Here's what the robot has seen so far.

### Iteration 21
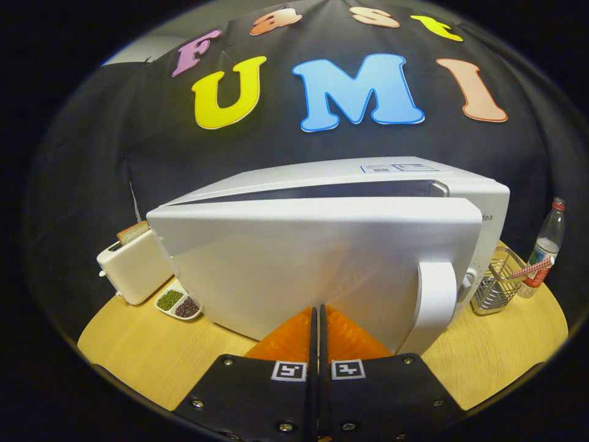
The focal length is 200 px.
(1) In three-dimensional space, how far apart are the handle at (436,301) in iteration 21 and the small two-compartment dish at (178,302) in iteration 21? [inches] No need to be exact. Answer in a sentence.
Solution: Between the handle at (436,301) in iteration 21 and the small two-compartment dish at (178,302) in iteration 21, the distance is 18 inches.

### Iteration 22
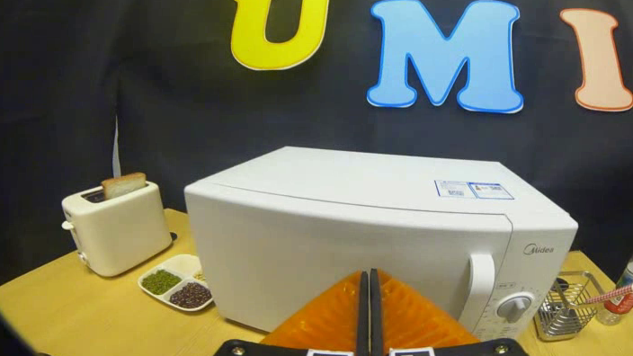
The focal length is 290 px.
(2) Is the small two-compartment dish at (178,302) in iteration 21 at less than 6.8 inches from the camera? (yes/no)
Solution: no
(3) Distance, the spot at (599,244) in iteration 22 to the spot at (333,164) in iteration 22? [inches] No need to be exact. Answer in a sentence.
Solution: The distance from the spot at (599,244) in iteration 22 to the spot at (333,164) in iteration 22 is 27 inches.
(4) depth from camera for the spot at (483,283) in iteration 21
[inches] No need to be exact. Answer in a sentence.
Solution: Relative to the camera, the spot at (483,283) in iteration 21 sits at a depth of 8 inches.
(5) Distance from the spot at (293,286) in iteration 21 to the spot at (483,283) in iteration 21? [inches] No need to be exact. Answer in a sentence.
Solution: The actual distance between the spot at (483,283) in iteration 21 and the spot at (293,286) in iteration 21 is close to 12 inches.
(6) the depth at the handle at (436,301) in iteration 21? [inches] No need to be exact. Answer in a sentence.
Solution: The handle at (436,301) in iteration 21 sits 3 inches from the camera.
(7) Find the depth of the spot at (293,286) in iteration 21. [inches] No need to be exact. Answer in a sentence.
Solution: The spot at (293,286) in iteration 21 appears at a camera distance of 6 inches.
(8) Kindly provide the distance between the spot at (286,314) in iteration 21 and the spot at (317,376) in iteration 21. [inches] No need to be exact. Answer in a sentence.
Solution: Going straight from the spot at (286,314) in iteration 21 to the spot at (317,376) in iteration 21 covers 4 inches.
